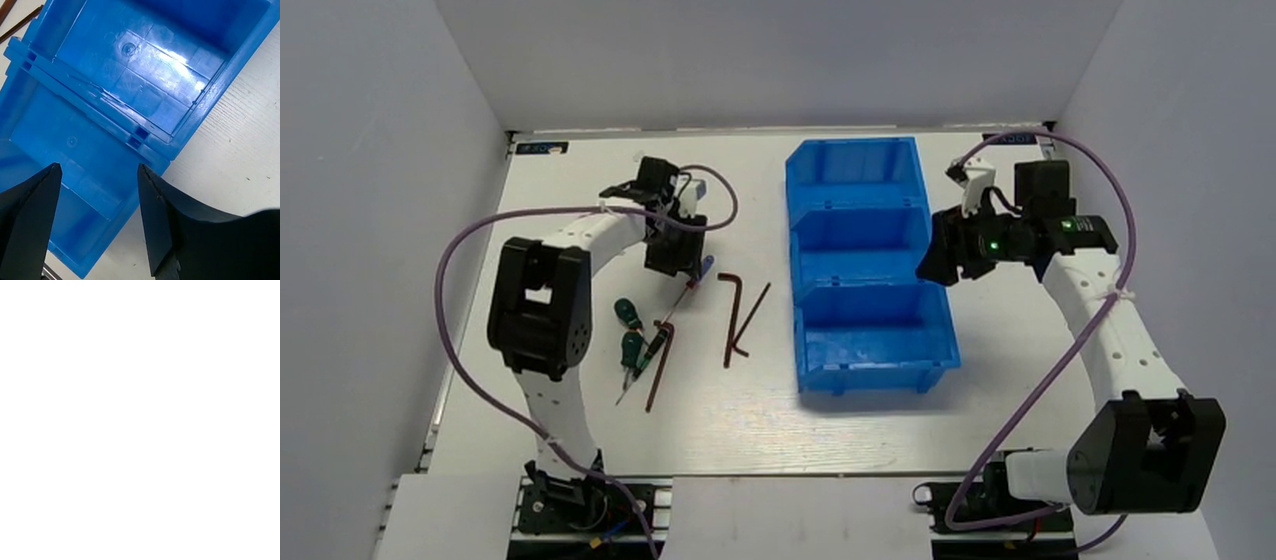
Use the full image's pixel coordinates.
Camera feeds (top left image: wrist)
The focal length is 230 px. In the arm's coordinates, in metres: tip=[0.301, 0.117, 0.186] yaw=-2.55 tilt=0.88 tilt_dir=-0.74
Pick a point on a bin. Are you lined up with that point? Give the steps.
Bin: pixel (80, 94)
Going straight down, the gripper lands at: (138, 150)
Offset right in the image: about -0.040 m
Offset up in the image: about 0.061 m
Image right, in the arm's axes = (cos(yaw), sin(yaw)) = (cos(-2.55), sin(-2.55)) = (-0.830, -0.558)
Image up, in the arm's axes = (-sin(yaw), cos(yaw)) = (0.558, -0.830)
Move = offset right * image right + offset up * image up = -0.040 * (-0.830, -0.558) + 0.061 * (0.558, -0.830) = (0.067, -0.028) m
Target = tip + move = (0.301, 0.117) + (0.067, -0.028) = (0.368, 0.089) m
Length of the move = sqrt(0.067^2 + (-0.028)^2) = 0.073 m
Lined up (within 0.02 m)? 0.073 >= 0.02, so no
